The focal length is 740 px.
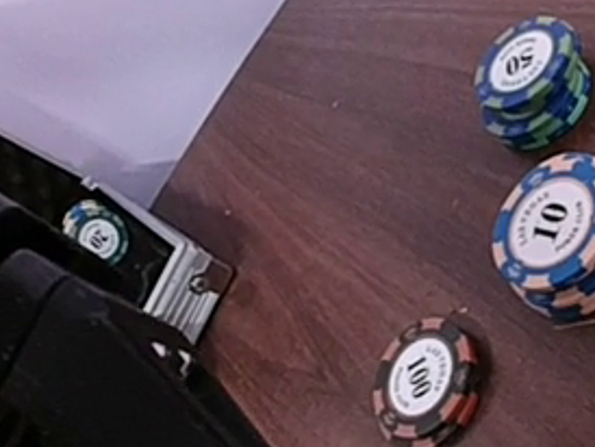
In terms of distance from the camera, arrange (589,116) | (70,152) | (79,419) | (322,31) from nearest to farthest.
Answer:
(79,419) → (589,116) → (322,31) → (70,152)

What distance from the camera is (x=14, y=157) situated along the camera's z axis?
1.604ft

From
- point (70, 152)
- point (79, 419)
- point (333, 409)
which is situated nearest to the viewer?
point (79, 419)

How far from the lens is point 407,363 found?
9.13 inches

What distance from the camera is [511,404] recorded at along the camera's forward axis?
0.201 meters

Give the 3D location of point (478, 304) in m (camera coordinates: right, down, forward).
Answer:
(0.058, 0.026, 0.229)

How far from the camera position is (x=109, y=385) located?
9.8 centimetres

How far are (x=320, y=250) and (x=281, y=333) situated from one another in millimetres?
39

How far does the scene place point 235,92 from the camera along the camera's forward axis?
18.79 inches

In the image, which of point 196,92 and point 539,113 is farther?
point 196,92

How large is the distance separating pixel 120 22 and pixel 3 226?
440mm

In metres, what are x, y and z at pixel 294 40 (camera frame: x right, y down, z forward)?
(-0.003, -0.112, 0.444)

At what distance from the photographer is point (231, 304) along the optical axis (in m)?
0.353

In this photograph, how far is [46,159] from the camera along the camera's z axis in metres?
0.504

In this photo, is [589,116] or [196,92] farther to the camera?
[196,92]

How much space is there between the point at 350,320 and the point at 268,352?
51mm

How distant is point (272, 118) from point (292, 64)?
40 mm

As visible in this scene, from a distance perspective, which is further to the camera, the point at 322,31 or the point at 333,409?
the point at 322,31

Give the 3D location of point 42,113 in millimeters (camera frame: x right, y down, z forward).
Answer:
(-186, -79, 512)

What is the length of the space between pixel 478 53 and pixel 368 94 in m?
0.067

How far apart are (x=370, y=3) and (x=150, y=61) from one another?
8.18 inches

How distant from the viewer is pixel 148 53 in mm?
532

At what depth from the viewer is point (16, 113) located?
0.504 m
